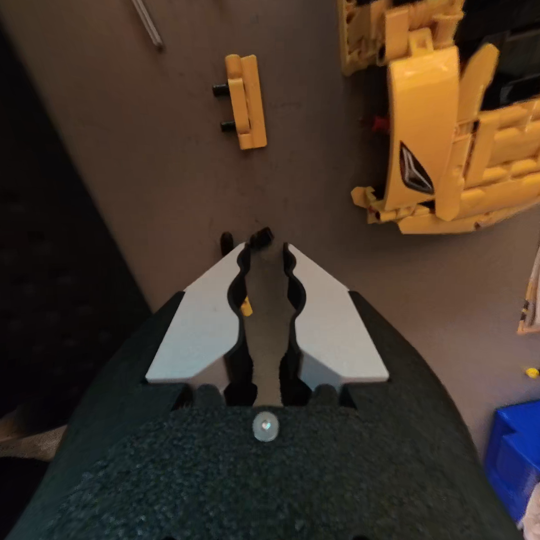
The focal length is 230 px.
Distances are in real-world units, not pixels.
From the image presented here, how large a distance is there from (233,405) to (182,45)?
0.252 m

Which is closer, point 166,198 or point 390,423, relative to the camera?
point 390,423

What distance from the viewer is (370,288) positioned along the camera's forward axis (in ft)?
0.574

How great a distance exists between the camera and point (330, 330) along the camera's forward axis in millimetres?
77

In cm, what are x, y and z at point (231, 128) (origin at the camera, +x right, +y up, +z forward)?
(-2.1, 7.7, 12.3)

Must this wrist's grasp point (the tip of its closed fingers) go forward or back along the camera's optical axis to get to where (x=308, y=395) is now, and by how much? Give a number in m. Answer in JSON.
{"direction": "forward", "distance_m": 0.051}

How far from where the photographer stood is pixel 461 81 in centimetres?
8.7

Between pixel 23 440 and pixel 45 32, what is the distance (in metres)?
0.360

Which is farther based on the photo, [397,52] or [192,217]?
[192,217]

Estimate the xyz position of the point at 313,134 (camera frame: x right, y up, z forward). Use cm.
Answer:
(2.5, 7.8, 13.1)

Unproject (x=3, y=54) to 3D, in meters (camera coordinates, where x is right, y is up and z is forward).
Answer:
(-0.121, 0.098, 0.103)

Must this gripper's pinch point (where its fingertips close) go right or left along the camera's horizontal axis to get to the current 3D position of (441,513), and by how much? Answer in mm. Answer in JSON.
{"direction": "right", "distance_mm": 30}

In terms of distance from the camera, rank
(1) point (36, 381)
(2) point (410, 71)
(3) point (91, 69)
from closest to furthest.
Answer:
(2) point (410, 71) → (3) point (91, 69) → (1) point (36, 381)

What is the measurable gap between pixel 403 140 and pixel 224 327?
100 mm

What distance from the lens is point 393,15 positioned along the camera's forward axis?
0.260ft

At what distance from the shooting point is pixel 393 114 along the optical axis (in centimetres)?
8.7

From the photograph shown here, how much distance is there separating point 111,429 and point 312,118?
156 millimetres

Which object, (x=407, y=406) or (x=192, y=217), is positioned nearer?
(x=407, y=406)

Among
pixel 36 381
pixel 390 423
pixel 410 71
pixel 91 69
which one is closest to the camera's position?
pixel 390 423

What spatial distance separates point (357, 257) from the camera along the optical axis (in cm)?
16.4

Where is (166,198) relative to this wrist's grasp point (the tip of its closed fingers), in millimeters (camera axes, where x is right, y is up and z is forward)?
(-63, 29, -12)

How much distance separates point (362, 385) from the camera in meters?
0.062

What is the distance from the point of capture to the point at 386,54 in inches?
3.29

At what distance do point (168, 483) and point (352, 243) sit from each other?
0.152m

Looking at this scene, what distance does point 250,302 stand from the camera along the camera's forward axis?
174mm

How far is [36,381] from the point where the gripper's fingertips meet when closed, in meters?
0.199

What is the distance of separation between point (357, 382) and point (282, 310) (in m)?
0.117
